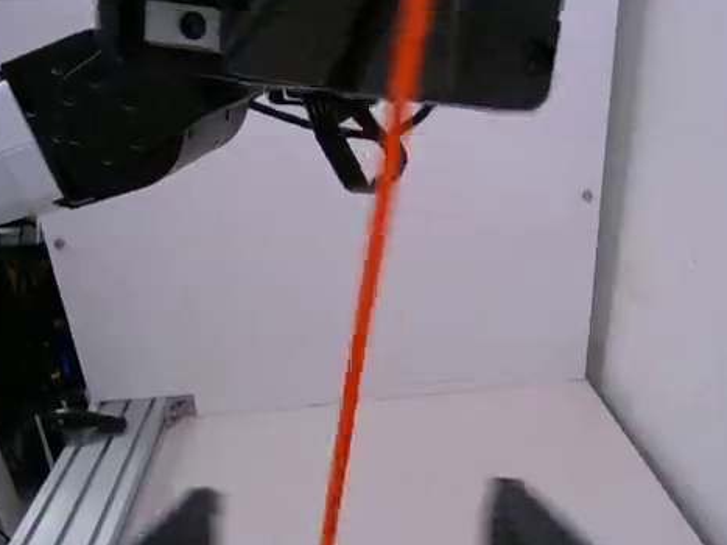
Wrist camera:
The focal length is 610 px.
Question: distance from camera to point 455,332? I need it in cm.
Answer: 92.6 centimetres

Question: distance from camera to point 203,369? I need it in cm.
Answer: 91.8 centimetres

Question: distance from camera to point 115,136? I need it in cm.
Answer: 21.7 centimetres

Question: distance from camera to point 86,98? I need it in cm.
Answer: 21.4 centimetres

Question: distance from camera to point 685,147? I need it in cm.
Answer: 69.7 centimetres

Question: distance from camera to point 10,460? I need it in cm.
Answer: 175.4 centimetres

